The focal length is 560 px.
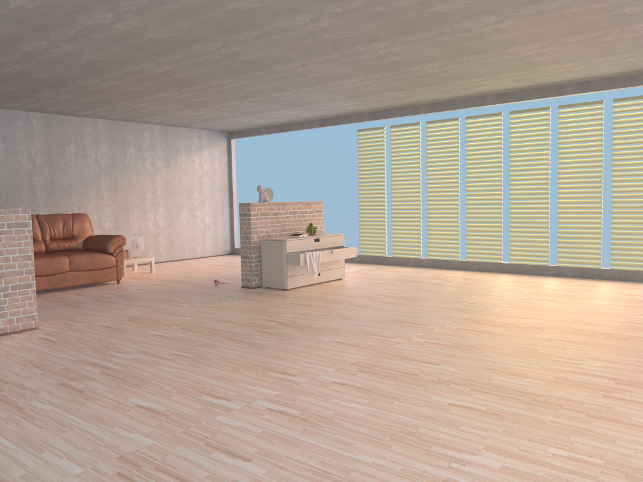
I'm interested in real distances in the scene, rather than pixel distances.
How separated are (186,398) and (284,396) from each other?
0.54m

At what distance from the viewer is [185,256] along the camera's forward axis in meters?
10.5

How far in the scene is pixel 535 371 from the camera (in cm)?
340

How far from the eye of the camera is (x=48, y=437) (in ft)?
8.48

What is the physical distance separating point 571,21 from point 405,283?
11.6ft

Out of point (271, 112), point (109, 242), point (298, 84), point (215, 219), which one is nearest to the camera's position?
point (298, 84)

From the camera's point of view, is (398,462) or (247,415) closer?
(398,462)

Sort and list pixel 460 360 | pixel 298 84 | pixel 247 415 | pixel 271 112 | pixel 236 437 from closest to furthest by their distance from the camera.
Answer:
1. pixel 236 437
2. pixel 247 415
3. pixel 460 360
4. pixel 298 84
5. pixel 271 112

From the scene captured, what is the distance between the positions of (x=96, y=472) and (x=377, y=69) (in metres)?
4.97

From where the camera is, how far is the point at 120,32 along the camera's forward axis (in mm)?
4552

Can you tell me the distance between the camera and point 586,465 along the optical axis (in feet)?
7.21

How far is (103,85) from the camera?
6.55 meters

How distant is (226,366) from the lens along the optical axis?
3628 mm

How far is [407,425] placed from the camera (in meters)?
2.62

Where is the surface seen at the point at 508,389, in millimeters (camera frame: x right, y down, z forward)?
(1036, 823, 3087)

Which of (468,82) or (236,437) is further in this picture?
(468,82)

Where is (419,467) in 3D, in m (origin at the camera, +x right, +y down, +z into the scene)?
(0.39, 0.90, 2.21)

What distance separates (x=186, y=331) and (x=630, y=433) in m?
3.33

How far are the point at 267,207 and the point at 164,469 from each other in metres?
4.92

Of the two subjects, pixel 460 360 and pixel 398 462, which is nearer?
pixel 398 462

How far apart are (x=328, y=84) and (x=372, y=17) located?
2.48m

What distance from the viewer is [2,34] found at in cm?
453

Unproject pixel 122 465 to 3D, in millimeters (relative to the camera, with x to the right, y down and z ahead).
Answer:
(-818, 924, 2291)
